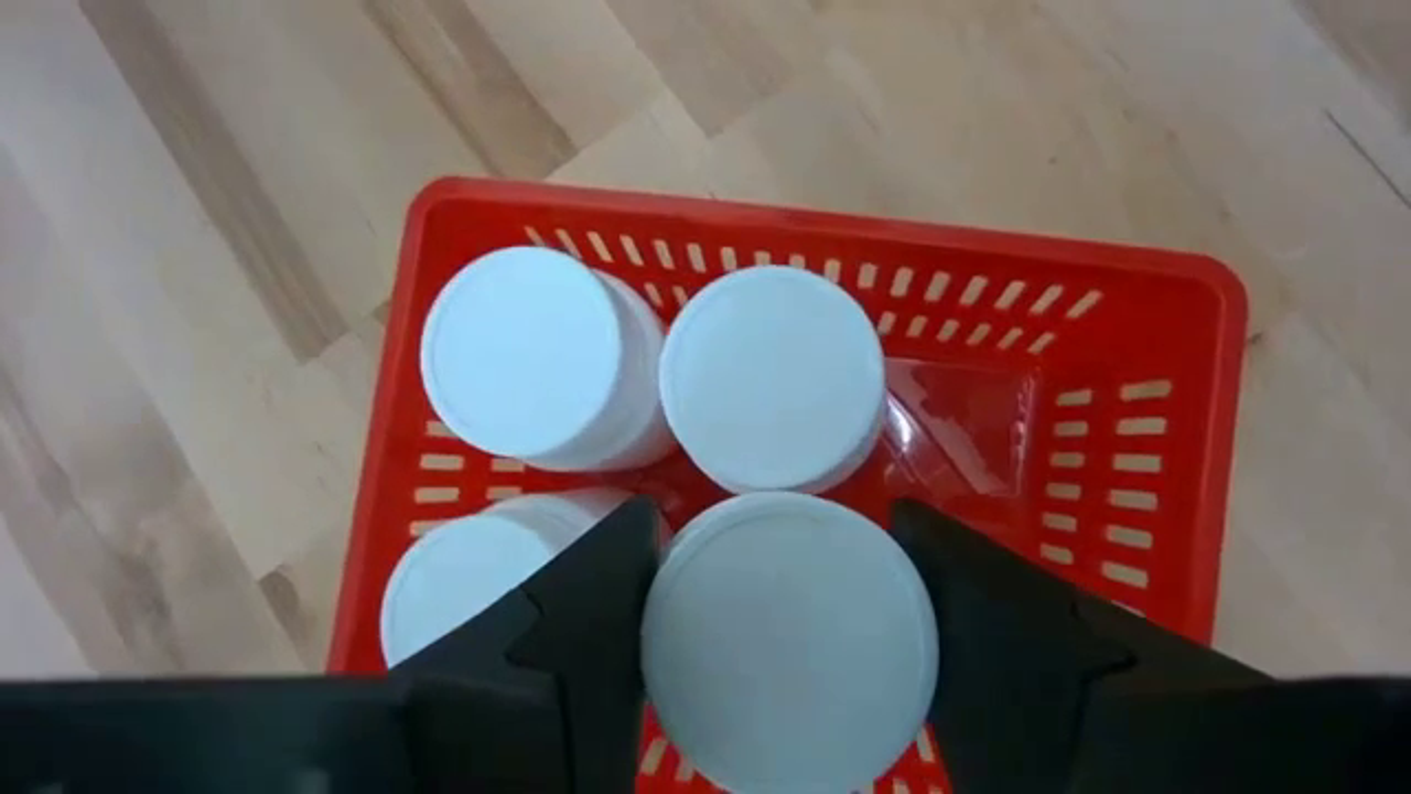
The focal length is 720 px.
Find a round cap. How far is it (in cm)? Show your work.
Position in the image: (772, 356)
Endpoints: (662, 382), (882, 375)
Apparent size = √((882 − 662)² + (382 − 375)²) = 220 px
Physical size ≈ 3.3 cm
Distance from the camera = focal length × physical size / apparent size = 720 × 3.3 / 220 = 10.8 cm
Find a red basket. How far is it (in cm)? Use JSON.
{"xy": [1065, 342], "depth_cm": 15.0}
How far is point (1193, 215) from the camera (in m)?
0.171
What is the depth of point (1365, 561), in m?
0.160
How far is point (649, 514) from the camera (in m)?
0.098
